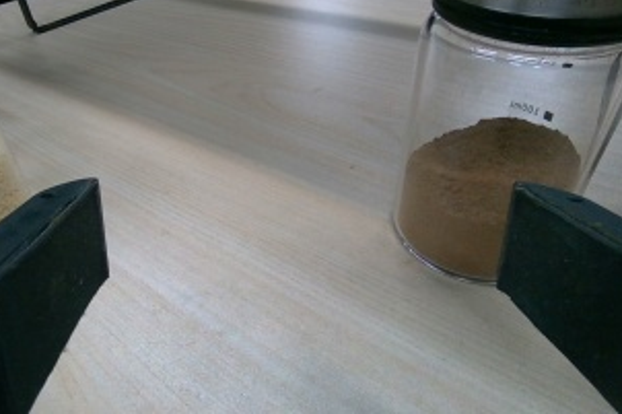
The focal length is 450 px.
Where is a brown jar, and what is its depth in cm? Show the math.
Location: (522, 126)
Endpoints: (420, 44), (615, 121)
Size in pixels = √((615 − 420)² + (121 − 44)²) = 210 px
Actual size ≈ 5.7 cm
Depth = focal length × actual size / size in pixels = 450 × 5.7 / 210 = 12.2 cm
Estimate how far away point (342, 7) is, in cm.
41.5
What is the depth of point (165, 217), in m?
0.20
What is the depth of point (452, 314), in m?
0.15
